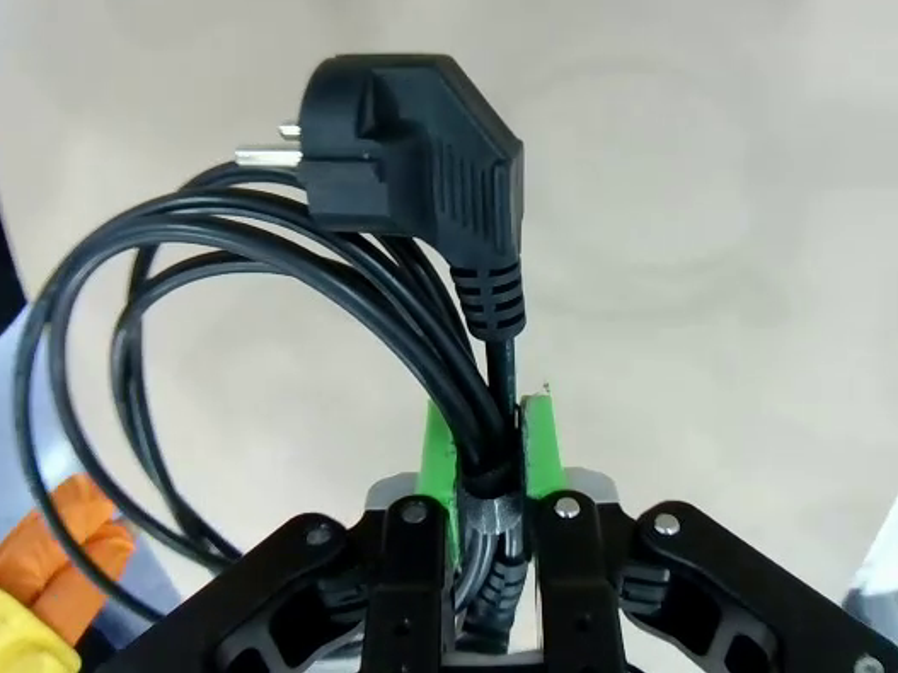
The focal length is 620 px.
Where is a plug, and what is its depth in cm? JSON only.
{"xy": [401, 152], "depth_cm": 10.3}
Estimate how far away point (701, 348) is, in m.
0.305
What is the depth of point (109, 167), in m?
0.287
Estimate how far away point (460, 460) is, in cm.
13.0
